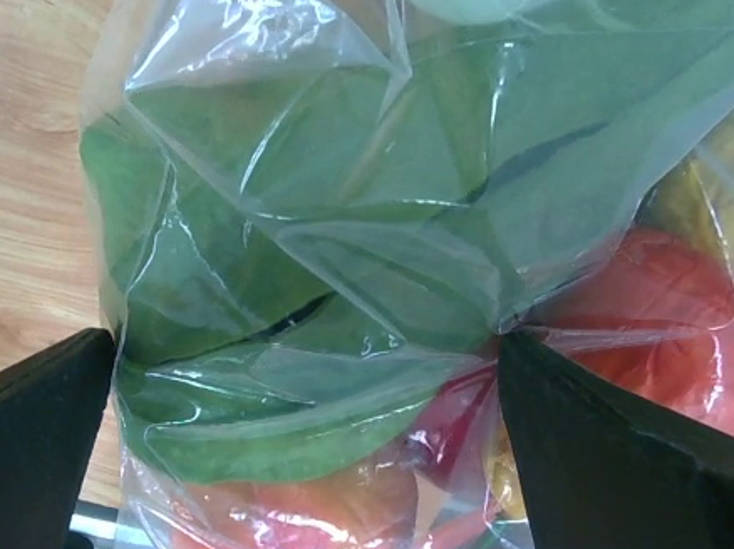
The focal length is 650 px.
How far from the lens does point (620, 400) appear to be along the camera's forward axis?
0.341 feet

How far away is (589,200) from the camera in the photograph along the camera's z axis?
0.15m

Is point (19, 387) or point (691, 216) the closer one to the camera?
point (19, 387)

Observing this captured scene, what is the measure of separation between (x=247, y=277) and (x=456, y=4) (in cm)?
9.2

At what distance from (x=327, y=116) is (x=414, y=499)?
89 millimetres

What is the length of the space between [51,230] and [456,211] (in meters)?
0.14

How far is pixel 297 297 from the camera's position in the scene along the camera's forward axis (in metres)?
0.14

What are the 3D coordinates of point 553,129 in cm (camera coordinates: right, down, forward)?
(4.3, -3.3, 15.1)

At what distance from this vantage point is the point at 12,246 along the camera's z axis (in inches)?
8.25

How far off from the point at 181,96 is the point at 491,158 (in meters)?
0.07

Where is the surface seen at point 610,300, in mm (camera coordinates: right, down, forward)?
(55, 6, 151)

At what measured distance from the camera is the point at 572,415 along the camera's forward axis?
0.353 ft

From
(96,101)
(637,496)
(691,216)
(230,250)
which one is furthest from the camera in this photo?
(96,101)

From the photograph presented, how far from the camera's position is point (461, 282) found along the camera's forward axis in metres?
0.14

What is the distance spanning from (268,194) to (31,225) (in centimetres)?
11.7

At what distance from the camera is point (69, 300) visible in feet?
0.73

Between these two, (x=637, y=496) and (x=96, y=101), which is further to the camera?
(x=96, y=101)

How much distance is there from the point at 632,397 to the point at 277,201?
75 mm

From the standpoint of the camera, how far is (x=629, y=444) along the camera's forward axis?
0.290 feet

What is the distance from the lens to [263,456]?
141 mm

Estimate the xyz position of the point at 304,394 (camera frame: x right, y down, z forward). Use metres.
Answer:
(-0.014, 0.026, 0.140)

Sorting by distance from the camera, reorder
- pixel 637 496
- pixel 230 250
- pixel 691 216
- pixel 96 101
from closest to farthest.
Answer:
pixel 637 496 → pixel 230 250 → pixel 691 216 → pixel 96 101

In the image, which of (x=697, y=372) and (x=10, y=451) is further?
(x=697, y=372)
